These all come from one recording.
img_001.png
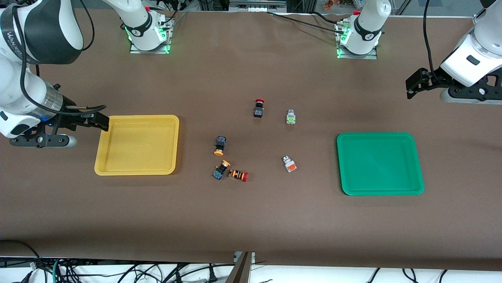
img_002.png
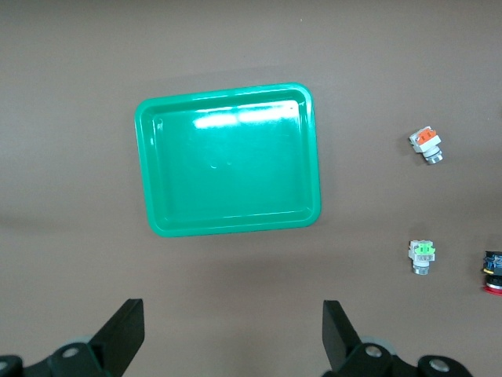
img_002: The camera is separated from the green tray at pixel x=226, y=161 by 597 millimetres.
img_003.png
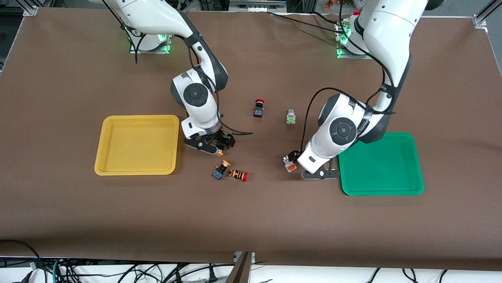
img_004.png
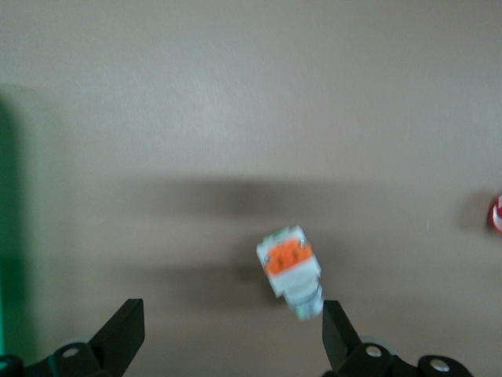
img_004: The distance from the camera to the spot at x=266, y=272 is 229 millimetres.
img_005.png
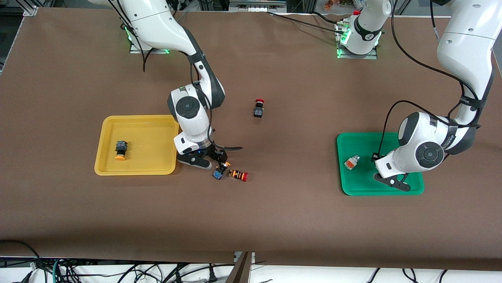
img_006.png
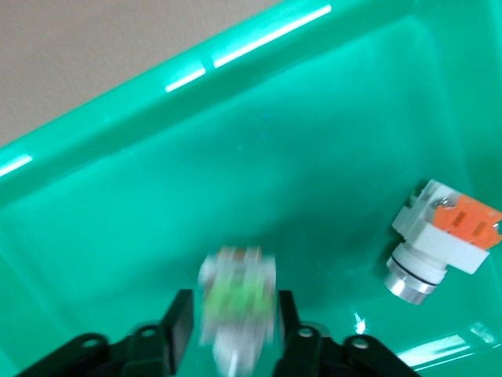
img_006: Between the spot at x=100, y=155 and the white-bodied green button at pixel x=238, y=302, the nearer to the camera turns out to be the white-bodied green button at pixel x=238, y=302.
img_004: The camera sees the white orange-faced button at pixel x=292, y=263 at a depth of 225 millimetres.
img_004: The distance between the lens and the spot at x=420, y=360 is 100 millimetres.
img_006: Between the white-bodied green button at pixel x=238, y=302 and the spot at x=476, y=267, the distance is 131 millimetres.
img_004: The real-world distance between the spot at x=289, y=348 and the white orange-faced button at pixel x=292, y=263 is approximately 96 millimetres.
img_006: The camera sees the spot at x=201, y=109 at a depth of 170 millimetres.
